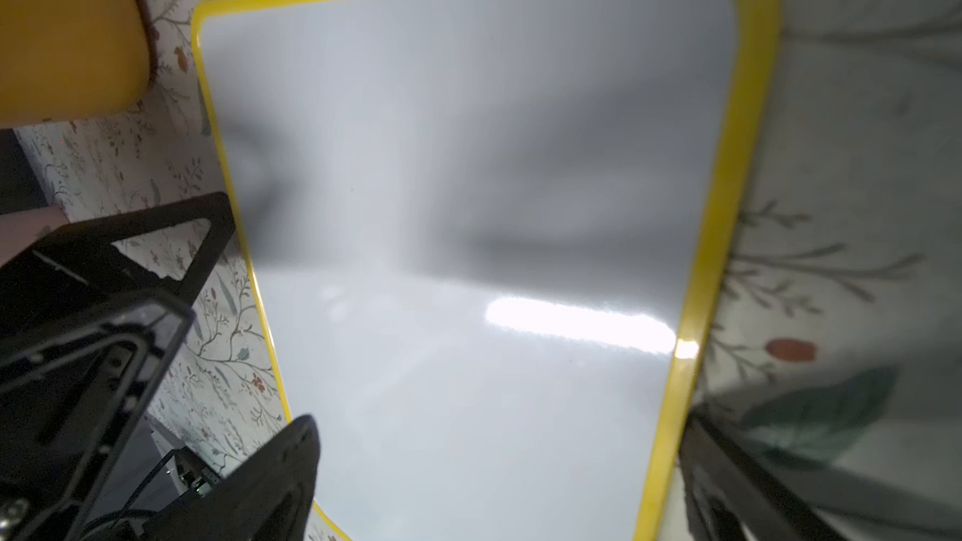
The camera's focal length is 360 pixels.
Question: After a 20 millimetres push forward along its pointing axis, is the end effector still shy of the yellow-rimmed white whiteboard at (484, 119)?
Answer: Yes.

Question: What's the sideways correction so the jaws line up with the yellow-rimmed white whiteboard in mm?
Answer: Maybe 6 millimetres left.

Question: From the hand camera, give the yellow-rimmed white whiteboard's vertical offset from the gripper centerline. Give it in mm.
Answer: 69 millimetres up.

